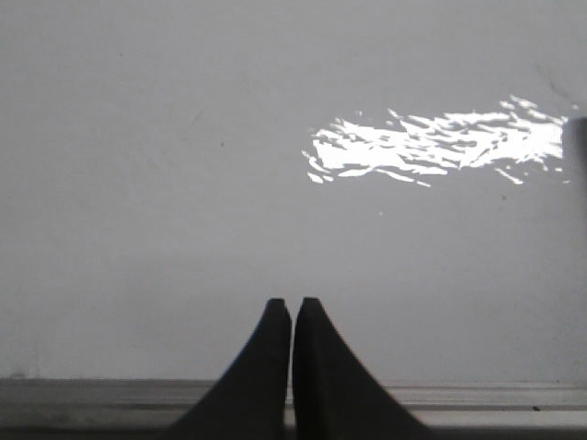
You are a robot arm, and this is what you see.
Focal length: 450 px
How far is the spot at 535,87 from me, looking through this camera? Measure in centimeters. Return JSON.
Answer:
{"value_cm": 23.8}
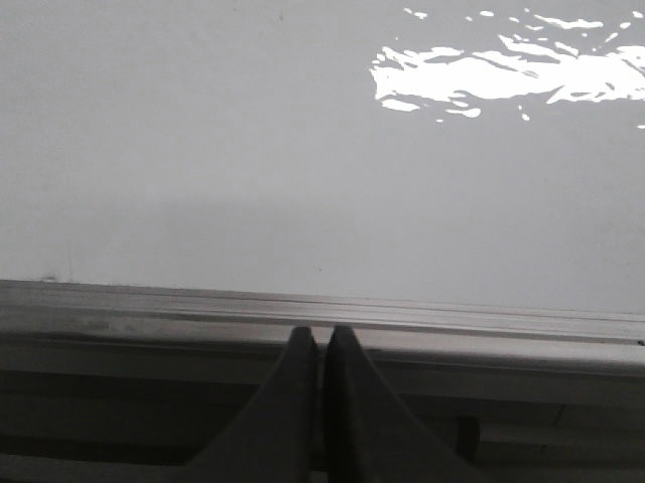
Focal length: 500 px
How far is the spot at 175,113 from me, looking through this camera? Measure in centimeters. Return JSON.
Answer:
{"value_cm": 20.1}
